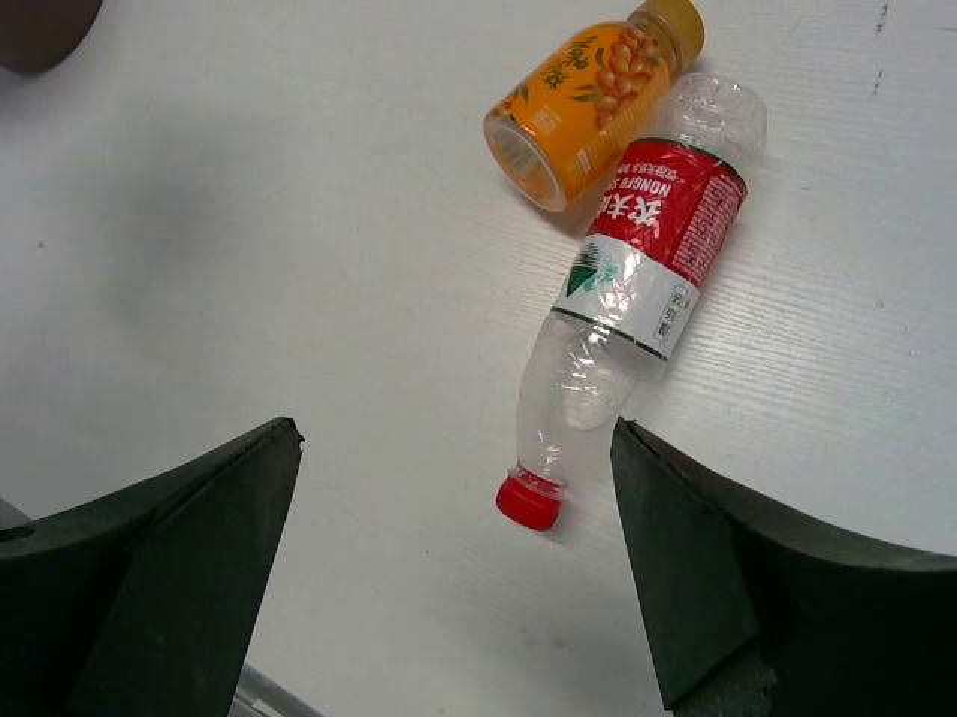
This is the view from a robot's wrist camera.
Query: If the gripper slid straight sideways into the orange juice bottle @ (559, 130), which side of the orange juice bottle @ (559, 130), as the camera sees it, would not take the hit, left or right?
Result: Right.
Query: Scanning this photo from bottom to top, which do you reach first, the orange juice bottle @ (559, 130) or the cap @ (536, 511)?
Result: The cap.
